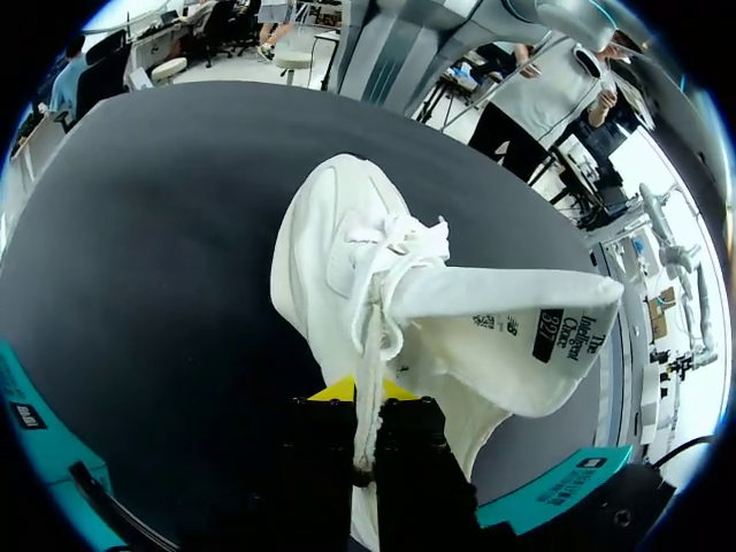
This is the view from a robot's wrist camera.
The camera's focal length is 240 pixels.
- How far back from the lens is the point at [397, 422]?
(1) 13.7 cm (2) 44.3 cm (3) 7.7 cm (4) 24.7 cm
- 3
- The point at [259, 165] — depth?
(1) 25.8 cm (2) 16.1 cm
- 1
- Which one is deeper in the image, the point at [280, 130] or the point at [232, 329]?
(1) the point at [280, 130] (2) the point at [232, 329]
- 1
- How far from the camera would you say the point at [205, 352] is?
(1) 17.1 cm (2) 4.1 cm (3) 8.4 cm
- 1
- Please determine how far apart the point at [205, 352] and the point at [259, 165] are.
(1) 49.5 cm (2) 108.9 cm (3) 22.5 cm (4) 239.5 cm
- 3
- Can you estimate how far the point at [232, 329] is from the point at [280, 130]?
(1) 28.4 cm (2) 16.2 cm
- 1
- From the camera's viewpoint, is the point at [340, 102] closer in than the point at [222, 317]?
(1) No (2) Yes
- 1
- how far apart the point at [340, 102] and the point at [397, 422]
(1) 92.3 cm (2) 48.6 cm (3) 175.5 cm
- 2
